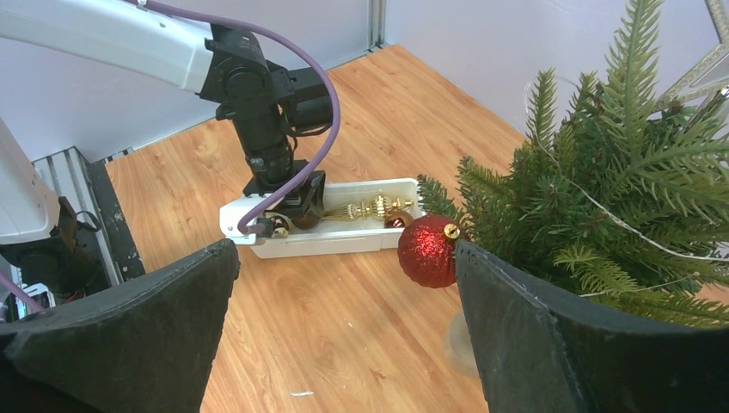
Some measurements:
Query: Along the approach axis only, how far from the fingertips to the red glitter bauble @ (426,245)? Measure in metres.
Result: Roughly 0.069 m
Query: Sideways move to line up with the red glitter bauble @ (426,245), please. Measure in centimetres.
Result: 5.4 cm to the right
